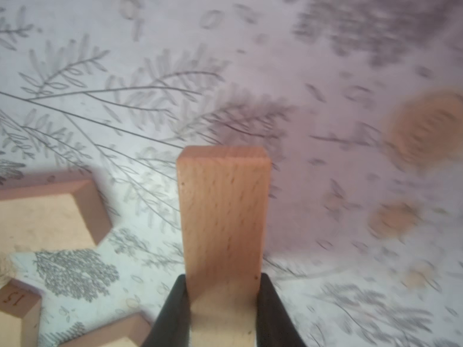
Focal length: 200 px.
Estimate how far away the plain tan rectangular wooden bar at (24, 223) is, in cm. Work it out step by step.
Physical size: about 3.2 cm
Opposite edges: (22, 187), (27, 251)
Size in the image = sqrt((27 - 22)^2 + (251 - 187)^2) = 64 px
Distance from the camera = focal length * physical size / size in the image = 200 * 3.2 / 64 = 10.0 cm
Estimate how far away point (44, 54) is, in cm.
8.3
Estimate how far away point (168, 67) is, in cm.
8.0
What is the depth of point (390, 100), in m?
0.08
